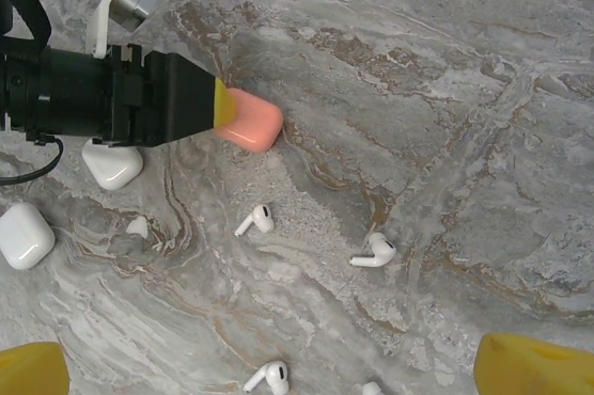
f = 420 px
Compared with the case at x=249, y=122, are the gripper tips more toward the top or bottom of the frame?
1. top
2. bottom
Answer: 2
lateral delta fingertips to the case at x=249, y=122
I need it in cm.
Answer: 1.6 centimetres left
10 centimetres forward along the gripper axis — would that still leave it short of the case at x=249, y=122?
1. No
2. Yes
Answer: 2
